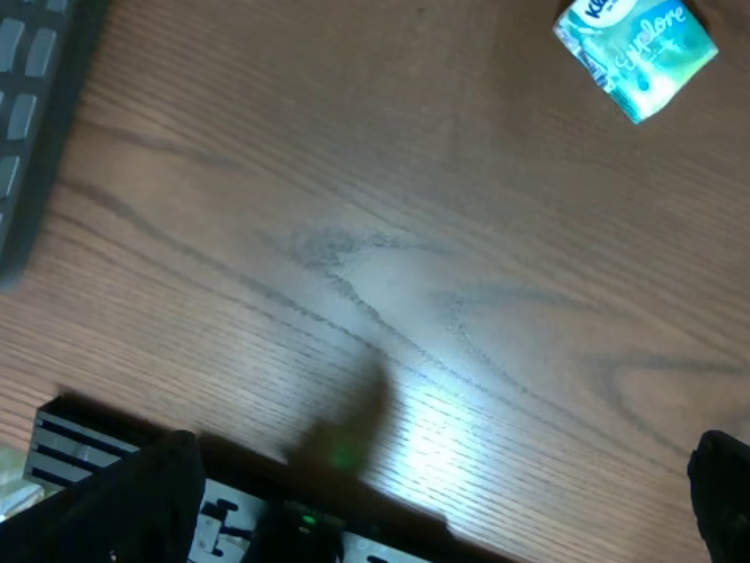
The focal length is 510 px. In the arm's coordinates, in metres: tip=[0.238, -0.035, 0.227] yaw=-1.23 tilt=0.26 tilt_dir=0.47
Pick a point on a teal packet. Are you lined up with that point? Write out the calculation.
Teal packet: at (641, 44)
Going straight down, the gripper lands at: (450, 260)
Error right in the picture: about 0.099 m
Error up in the picture: about 0.125 m
Picture right, in the arm's axes = (cos(yaw), sin(yaw)) = (cos(-1.23), sin(-1.23)) = (0.334, -0.942)
Picture up, in the arm's axes = (-sin(yaw), cos(yaw)) = (0.942, 0.334)
Move = error right * picture right + error up * picture up = 0.099 * (0.334, -0.942) + 0.125 * (0.942, 0.334) = (0.151, -0.052) m
Goal = tip + move = (0.238, -0.035) + (0.151, -0.052) = (0.389, -0.087) m
Distance to move = sqrt(0.151^2 + (-0.052)^2) = 0.160 m
Lined up (within 0.02 m)? 0.160 >= 0.02, so no
